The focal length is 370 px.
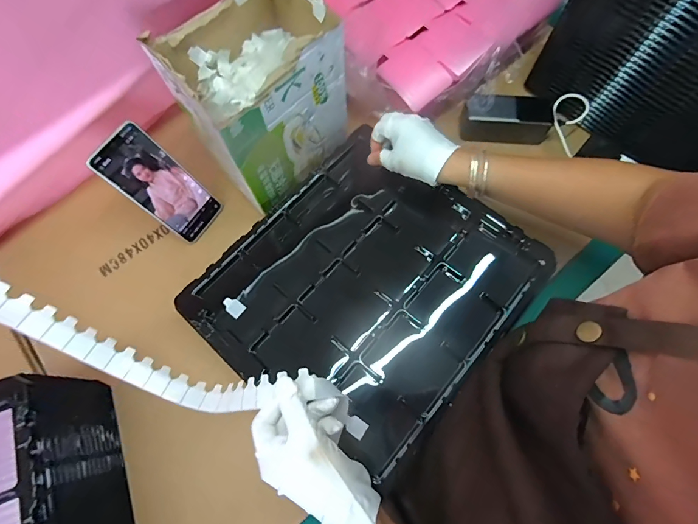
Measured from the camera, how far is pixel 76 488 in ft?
1.230

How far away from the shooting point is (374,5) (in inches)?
23.33

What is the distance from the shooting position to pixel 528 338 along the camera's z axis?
0.331 metres

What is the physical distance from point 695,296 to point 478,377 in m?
0.206

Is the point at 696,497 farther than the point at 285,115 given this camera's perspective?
No

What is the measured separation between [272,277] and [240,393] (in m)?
0.166

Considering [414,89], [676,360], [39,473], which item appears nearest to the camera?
[676,360]

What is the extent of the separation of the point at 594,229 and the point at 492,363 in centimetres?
20.3

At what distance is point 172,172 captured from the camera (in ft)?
1.707

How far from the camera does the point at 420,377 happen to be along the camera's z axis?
458 mm

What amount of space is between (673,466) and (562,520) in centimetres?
7.4

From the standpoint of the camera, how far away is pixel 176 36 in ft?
1.381

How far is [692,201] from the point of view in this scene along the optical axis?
313mm

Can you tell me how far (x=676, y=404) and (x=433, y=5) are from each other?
617 millimetres

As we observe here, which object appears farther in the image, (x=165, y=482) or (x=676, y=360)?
(x=165, y=482)

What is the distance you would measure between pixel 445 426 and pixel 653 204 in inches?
11.84

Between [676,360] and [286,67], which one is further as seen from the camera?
[286,67]

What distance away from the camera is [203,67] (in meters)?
0.470

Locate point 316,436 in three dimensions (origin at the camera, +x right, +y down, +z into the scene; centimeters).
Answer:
(-2.8, 14.8, 31.8)

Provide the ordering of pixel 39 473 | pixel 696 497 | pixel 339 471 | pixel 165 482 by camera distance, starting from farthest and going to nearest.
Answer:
pixel 165 482, pixel 39 473, pixel 339 471, pixel 696 497

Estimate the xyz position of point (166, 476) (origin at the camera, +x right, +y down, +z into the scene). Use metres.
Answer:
(-0.231, 0.271, 0.475)

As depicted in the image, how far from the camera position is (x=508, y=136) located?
0.593 meters

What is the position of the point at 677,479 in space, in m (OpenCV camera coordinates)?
(0.180, 0.119, 0.203)
